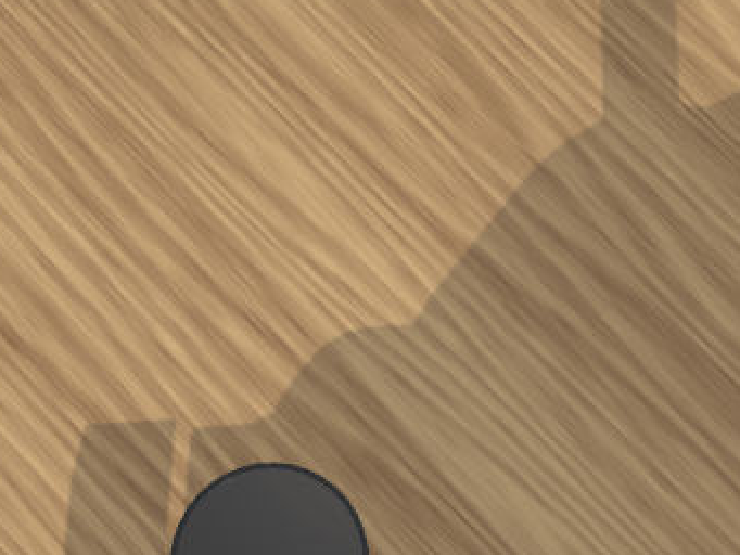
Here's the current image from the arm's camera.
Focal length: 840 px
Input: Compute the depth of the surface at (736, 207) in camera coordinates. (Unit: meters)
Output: Roughly 0.207 meters
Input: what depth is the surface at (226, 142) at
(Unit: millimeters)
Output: Roughly 201 millimeters
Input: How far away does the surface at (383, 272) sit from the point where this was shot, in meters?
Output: Roughly 0.194 meters
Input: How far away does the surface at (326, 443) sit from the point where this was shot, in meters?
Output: Roughly 0.181 meters
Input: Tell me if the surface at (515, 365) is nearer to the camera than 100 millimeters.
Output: No
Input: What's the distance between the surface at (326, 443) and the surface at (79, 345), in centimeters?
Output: Roughly 5.8 centimeters
